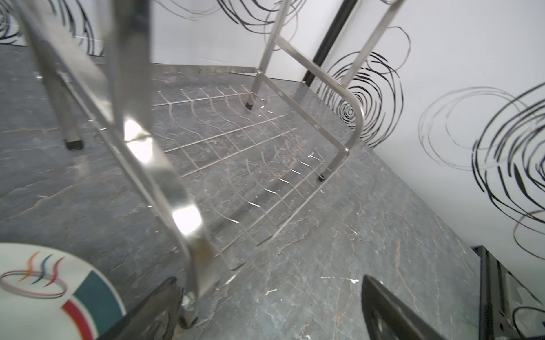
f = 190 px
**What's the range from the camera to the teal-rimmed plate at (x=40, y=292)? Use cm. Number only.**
14.1

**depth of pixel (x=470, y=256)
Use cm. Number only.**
46.4

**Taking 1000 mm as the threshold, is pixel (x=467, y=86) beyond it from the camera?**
no

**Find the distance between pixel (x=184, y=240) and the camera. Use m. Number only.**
0.085

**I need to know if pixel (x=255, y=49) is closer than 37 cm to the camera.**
no

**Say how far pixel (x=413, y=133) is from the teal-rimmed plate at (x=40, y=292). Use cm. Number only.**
76.1

